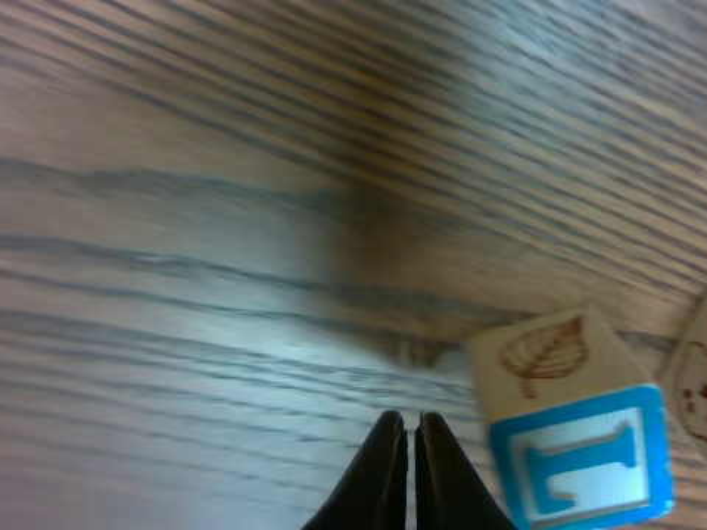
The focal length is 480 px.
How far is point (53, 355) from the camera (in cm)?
10.7
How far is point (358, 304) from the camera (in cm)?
10.4
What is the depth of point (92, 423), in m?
0.113
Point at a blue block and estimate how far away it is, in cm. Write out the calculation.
Position in the image: (581, 451)
Edge pixels: (504, 487), (668, 446)
Size in the image = sqrt((668 - 504)^2 + (487 - 446)^2) = 169 px
True size: about 2.9 cm
Depth = focal length * true size / size in the image = 480 * 2.9 / 169 = 8.2 cm
